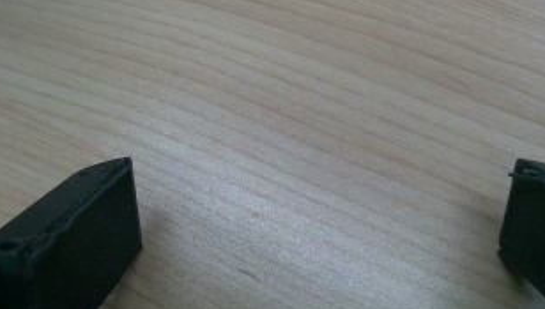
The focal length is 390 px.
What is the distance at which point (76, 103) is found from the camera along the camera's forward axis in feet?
0.387

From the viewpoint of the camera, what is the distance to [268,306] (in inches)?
3.59

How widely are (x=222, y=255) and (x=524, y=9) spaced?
0.419 feet

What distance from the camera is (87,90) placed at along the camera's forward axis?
120mm

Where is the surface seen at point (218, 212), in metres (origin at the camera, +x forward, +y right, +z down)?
(0.101, -0.014, 0.015)

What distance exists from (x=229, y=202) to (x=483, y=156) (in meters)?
0.071

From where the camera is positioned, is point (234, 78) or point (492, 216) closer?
point (492, 216)

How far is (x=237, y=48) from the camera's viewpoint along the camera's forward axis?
0.409ft

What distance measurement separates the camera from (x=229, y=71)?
12.1 centimetres

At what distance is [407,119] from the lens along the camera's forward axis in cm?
11.1

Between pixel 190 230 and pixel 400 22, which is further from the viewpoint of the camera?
pixel 400 22

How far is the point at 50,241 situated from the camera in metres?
0.058

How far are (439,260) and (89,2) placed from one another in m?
0.139

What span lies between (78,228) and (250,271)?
0.144 ft

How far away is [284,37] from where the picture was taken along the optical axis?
4.96 inches

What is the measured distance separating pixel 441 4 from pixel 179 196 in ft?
0.354

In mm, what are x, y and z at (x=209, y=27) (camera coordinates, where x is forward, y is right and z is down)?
(129, -21, -43)

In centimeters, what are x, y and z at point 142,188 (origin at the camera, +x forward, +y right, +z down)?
(10.5, -3.5, 0.9)

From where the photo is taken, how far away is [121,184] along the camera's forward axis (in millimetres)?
75

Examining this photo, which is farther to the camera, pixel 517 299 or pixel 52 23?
pixel 52 23
